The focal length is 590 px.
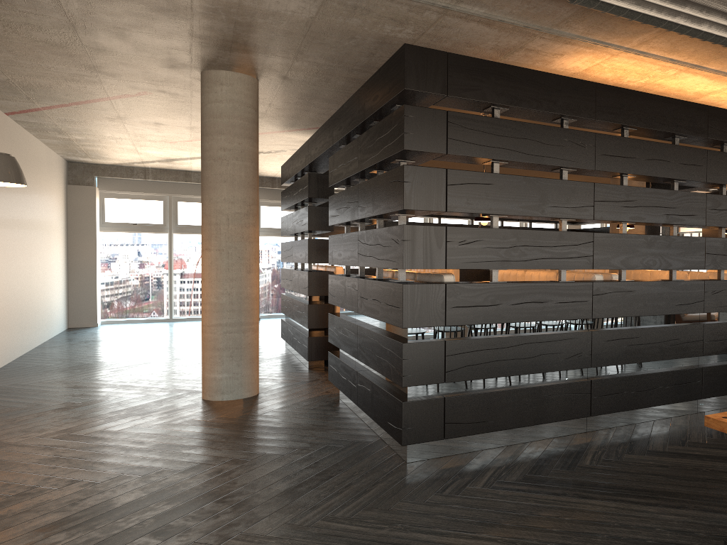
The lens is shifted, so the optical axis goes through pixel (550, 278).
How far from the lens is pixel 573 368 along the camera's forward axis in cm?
455

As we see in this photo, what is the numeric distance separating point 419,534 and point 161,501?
1554mm

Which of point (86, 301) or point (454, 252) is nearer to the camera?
point (454, 252)

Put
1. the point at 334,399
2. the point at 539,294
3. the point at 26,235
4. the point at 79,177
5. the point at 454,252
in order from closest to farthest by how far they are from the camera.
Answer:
the point at 454,252 < the point at 539,294 < the point at 334,399 < the point at 26,235 < the point at 79,177

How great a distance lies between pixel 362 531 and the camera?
2951 millimetres

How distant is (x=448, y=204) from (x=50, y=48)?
3.94 m

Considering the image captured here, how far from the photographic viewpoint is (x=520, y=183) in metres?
4.25

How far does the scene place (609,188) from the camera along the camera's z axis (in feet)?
15.3

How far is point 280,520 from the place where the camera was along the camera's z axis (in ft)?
10.0

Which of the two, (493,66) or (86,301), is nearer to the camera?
(493,66)

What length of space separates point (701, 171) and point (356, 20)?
3.03 meters

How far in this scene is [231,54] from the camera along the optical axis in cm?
506

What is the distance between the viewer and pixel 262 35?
4.62m

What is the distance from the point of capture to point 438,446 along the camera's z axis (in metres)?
4.05

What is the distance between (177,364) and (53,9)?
4.58 m

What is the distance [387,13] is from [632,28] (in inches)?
70.1

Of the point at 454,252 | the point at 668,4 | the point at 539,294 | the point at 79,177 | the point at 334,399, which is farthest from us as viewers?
the point at 79,177

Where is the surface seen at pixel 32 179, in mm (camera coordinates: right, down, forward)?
(-7510, -1427, 8549)

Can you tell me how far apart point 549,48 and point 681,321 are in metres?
2.57

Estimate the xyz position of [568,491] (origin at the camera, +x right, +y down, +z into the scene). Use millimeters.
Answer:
(107, 1259, 3489)

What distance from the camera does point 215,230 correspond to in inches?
218

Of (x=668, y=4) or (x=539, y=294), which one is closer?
(x=668, y=4)

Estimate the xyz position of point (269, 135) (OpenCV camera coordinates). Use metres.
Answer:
(-4.03, -2.04, 8.45)
